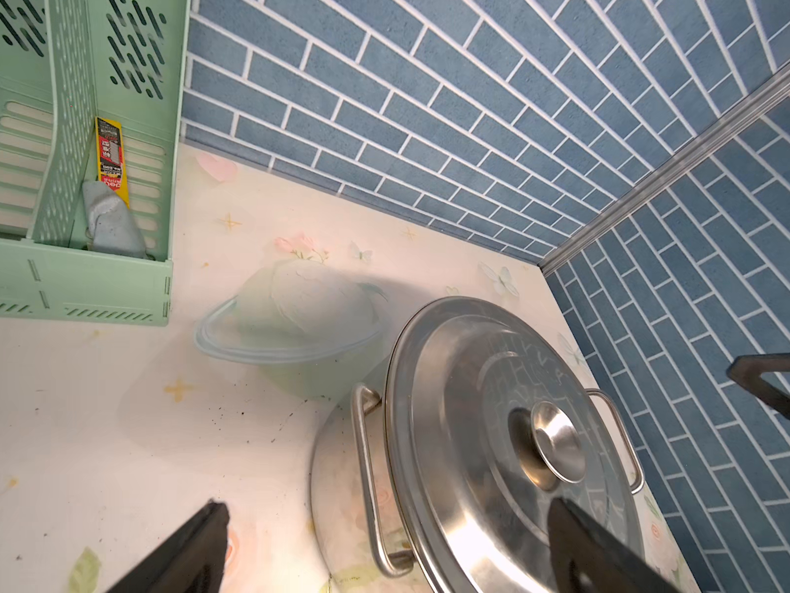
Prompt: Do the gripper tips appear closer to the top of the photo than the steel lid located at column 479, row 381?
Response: No.

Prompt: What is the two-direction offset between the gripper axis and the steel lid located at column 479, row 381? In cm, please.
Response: To center the steel lid located at column 479, row 381 on the tool axis, the gripper moves 6.6cm to the right and 5.9cm down.

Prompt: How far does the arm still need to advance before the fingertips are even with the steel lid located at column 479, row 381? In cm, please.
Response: Along the tool axis, the steel lid located at column 479, row 381 sits beyond the tool tip by 13.2cm.

